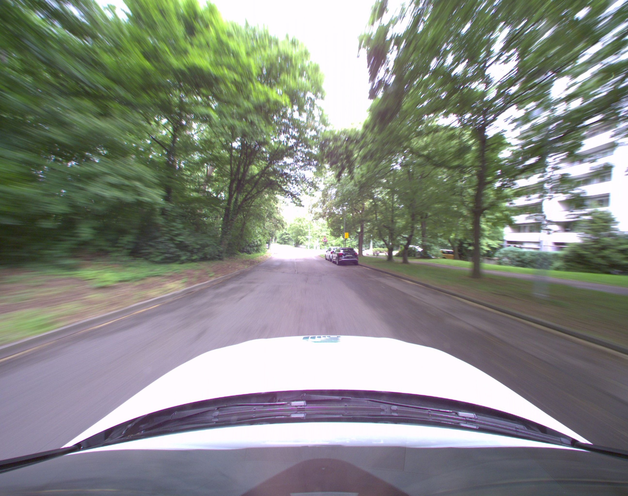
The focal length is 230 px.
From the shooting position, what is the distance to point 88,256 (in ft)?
24.6

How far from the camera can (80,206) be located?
7.52 metres

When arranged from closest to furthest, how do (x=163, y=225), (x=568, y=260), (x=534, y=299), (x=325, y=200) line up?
1. (x=534, y=299)
2. (x=163, y=225)
3. (x=568, y=260)
4. (x=325, y=200)

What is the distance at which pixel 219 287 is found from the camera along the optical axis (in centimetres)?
921

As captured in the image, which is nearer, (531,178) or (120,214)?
(120,214)

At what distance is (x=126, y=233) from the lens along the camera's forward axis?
10.3 m

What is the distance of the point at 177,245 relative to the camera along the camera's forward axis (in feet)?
36.5

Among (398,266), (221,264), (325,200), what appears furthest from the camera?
(325,200)

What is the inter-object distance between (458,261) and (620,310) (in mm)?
18528

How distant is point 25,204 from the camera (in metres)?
6.14

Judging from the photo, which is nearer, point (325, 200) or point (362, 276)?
point (362, 276)

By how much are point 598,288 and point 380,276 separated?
773 centimetres

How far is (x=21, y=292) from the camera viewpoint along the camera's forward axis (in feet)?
16.2

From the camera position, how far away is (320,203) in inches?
1295

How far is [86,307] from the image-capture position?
196 inches

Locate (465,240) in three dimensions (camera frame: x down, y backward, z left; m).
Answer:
(-0.90, -37.04, -23.11)

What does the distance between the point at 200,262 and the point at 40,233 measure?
641 centimetres

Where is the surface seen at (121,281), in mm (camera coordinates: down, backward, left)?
(1018, -7039, 5883)

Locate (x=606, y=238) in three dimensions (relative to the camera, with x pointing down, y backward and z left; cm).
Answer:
(-56, -1704, -2087)

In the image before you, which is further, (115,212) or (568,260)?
(568,260)

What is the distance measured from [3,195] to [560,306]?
1349 cm

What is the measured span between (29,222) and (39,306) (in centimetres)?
435

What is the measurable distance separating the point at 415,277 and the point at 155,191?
1160 centimetres
